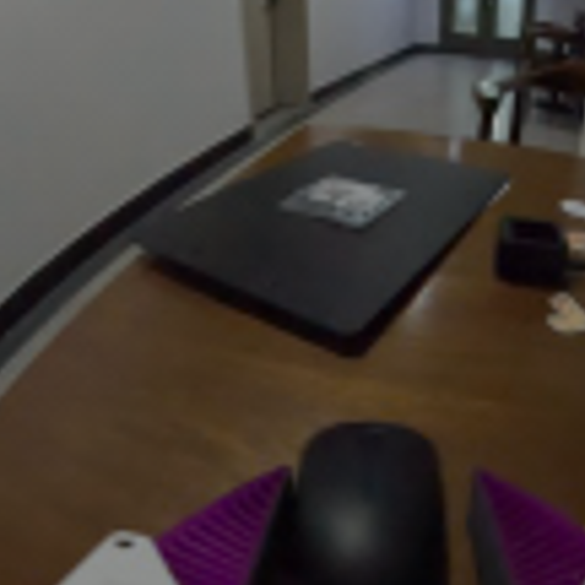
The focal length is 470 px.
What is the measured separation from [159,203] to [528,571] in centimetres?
250.4

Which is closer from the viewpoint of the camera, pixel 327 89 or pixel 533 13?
pixel 327 89

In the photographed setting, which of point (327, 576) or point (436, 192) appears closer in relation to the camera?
point (327, 576)

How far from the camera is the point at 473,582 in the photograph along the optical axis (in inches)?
6.02

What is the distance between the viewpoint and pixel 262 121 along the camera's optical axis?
344.0cm

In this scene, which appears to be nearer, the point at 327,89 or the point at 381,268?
the point at 381,268

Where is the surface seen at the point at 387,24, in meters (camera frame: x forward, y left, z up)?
(4.915, -0.987, 3.200)

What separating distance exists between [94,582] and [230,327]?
0.221m

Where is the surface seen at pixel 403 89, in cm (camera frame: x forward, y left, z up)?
(417.2, -99.5, 196.1)

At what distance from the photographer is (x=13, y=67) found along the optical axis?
137.3 cm

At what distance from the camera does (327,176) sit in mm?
477

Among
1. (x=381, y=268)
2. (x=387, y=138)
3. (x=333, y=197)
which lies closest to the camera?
(x=381, y=268)

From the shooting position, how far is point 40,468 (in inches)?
8.83

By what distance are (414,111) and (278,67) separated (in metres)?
1.134

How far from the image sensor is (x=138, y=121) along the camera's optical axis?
211.3 centimetres

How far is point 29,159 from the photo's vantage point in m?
1.602

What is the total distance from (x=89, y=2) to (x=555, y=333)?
6.859 feet

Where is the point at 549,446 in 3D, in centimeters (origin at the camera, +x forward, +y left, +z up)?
(20.0, -12.4, -7.7)

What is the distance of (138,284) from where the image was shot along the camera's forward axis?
0.364 metres

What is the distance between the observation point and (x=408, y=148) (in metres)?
0.554

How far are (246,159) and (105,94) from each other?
1101 millimetres

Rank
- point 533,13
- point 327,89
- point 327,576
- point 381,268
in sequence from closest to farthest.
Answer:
1. point 327,576
2. point 381,268
3. point 327,89
4. point 533,13

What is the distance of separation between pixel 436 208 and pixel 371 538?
1.081ft
